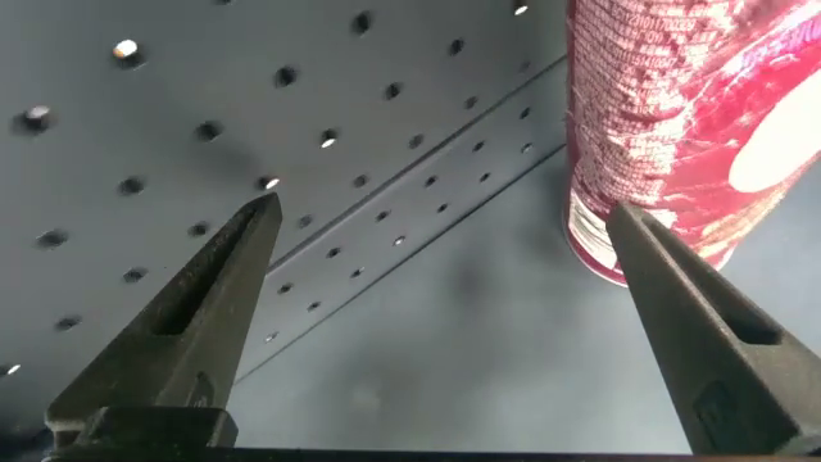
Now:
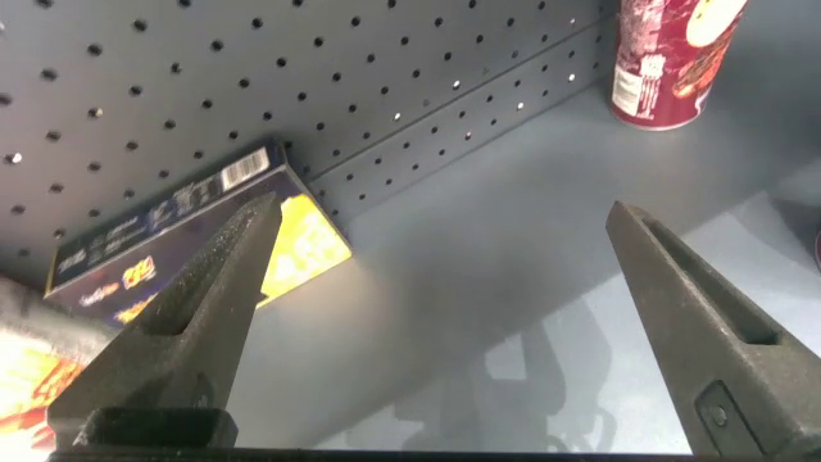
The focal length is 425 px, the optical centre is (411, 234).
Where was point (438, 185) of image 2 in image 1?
[319, 354]
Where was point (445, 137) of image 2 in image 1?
[316, 283]
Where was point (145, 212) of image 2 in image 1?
out of view
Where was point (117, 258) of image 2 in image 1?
out of view
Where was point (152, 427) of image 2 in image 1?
on the gripper
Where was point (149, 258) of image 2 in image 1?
out of view
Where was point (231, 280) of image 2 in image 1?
on the gripper
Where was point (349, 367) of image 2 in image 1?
out of view
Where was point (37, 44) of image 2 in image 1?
out of view
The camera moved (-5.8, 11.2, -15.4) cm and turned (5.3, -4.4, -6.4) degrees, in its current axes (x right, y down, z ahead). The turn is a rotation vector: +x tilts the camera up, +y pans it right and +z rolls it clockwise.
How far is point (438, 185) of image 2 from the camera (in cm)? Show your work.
Match in image 1: (319, 354)
Lens distortion: small
With the camera's turn undone = (319, 354) rotated by (-5.3, 4.4, 6.4) degrees = (335, 386)
Shift in y = 386 - 185 = 201 px
Pixels from centre = 386 - 234 = 152 px
Depth = (focal length · move down - pixels from centre · move ahead) / shift = (425 · 11.2 - 152 · (-15.4)) / 201 = (4760 - (-2340.8)) / 201 = 7100.8 / 201 = 35.3 cm
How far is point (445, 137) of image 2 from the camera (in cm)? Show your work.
Match in image 1: (316, 283)
Lens distortion: small
With the camera's turn undone = (316, 283) rotated by (-5.3, 4.4, 6.4) degrees = (342, 313)
Shift in y = 313 - 137 = 176 px
Pixels from centre = 313 - 234 = 79 px
Depth = (focal length · move down - pixels from centre · move ahead) / shift = (425 · 11.2 - 79 · (-15.4)) / 176 = (4760 - (-1216.6)) / 176 = 5976.6 / 176 = 34.0 cm
